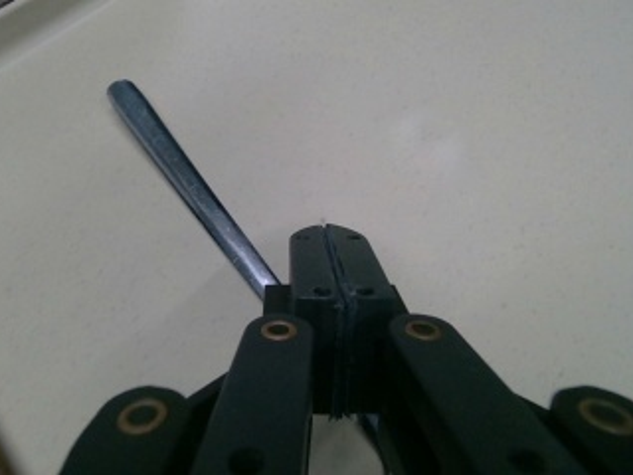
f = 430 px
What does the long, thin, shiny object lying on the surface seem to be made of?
Shiny metal

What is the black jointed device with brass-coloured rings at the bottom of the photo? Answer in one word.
Gripper

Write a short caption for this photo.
A black robot gripper over a metal utensil on a pale speckled surface.

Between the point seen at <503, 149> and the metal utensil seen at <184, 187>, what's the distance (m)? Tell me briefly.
Looks like 0.098 meters.

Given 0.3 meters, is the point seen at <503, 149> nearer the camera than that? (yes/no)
yes

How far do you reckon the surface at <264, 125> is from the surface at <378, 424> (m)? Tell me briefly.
About 0.095 meters, straight-line.

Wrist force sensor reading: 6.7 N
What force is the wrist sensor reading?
6.7 N

